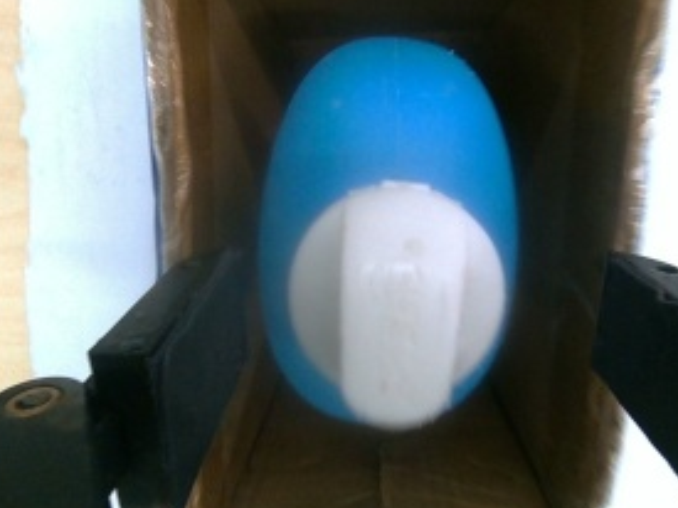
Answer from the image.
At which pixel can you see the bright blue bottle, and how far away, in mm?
(393,161), 95 mm

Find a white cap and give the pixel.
(398,309)

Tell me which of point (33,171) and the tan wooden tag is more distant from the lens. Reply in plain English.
The camera can't see the tan wooden tag from here.

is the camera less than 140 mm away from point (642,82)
Yes.

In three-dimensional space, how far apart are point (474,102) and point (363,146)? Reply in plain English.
A straight line from point (474,102) to point (363,146) would be 27 mm long.

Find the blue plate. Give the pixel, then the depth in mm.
The camera can't see the blue plate from here.

